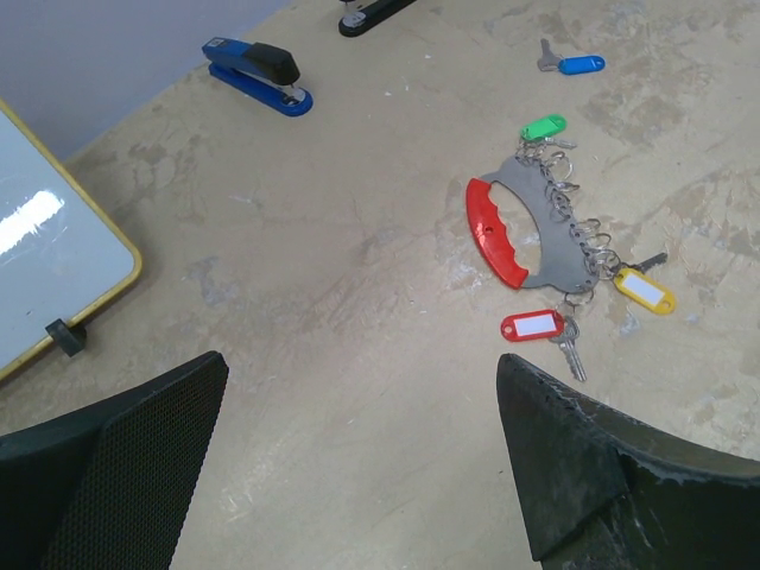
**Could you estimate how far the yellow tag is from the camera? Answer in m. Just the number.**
0.370

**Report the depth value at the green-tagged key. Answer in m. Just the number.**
0.455

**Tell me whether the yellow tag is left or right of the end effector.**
right

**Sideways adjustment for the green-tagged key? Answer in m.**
right 0.173

